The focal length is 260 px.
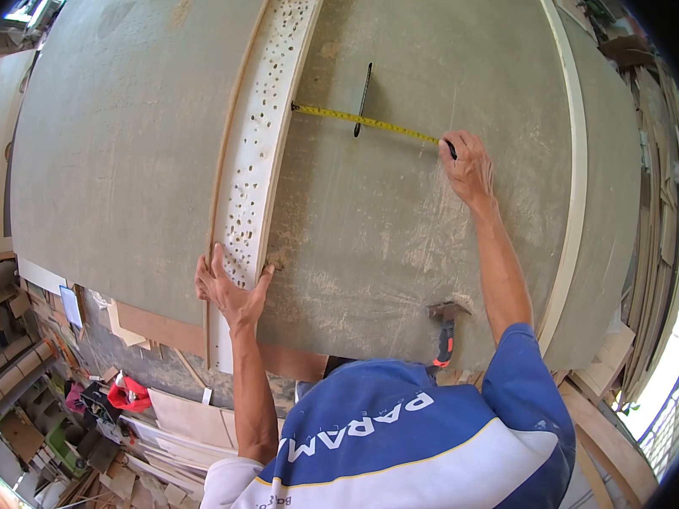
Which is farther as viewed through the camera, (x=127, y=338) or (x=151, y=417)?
(x=151, y=417)

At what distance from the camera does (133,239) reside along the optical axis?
0.458 meters

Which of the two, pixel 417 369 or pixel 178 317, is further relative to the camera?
pixel 178 317

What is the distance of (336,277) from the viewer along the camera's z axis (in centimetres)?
50.1

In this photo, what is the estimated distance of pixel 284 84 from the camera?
0.390 meters

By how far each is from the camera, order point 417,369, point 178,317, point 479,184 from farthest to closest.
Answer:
point 178,317 > point 417,369 > point 479,184

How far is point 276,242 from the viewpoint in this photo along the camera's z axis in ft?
1.569

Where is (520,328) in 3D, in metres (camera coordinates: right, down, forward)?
(0.272, 0.103, 0.311)

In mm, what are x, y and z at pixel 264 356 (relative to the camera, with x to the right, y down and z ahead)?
(-165, 227, 539)

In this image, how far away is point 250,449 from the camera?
32.7 centimetres

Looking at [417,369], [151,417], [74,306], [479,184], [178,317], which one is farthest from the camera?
[151,417]

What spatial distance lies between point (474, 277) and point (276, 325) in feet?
1.424

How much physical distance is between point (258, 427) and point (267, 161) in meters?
0.462

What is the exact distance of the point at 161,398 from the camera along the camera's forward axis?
4.666ft

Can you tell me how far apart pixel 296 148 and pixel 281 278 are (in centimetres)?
24.4

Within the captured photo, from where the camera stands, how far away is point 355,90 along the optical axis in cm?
41.4

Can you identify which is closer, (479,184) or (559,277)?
(479,184)

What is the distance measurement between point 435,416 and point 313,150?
1.462 feet

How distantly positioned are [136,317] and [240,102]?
0.563 m

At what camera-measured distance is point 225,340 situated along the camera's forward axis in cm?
50.3

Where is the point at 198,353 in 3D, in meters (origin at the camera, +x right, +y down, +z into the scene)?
(-0.335, 0.236, 0.533)

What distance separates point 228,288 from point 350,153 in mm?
321

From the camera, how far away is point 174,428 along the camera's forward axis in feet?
5.119
